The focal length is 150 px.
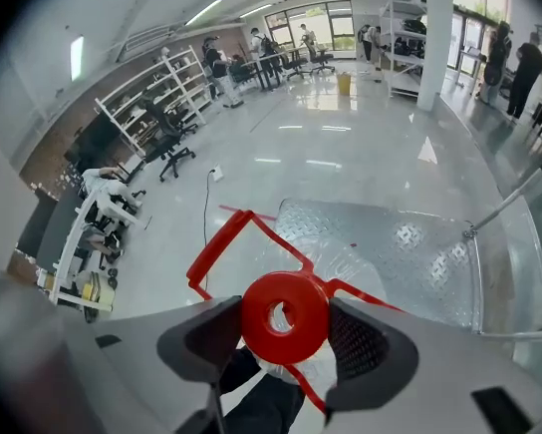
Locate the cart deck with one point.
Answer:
[409, 250]

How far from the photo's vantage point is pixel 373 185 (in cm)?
89.3

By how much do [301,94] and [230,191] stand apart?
2266 mm

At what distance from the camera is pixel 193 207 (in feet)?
4.527

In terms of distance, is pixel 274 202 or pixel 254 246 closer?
pixel 254 246

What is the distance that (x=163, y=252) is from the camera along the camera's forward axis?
4.006 feet

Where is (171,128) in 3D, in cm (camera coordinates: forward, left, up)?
(165.1, 129.3, 113.9)

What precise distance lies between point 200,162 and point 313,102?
178.1 cm

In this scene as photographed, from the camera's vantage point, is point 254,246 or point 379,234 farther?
point 254,246

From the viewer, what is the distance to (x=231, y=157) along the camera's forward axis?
1.621m

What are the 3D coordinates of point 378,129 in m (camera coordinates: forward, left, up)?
(1.182, -1.049, 0.909)

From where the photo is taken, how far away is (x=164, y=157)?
187.8 cm

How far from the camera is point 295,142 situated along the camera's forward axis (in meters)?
1.406

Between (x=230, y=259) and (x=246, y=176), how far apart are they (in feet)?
2.478

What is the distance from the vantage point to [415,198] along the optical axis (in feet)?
2.411

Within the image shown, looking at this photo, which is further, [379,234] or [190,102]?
[190,102]

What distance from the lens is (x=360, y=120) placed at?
1.339 meters

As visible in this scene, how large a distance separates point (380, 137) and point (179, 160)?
2.667 metres
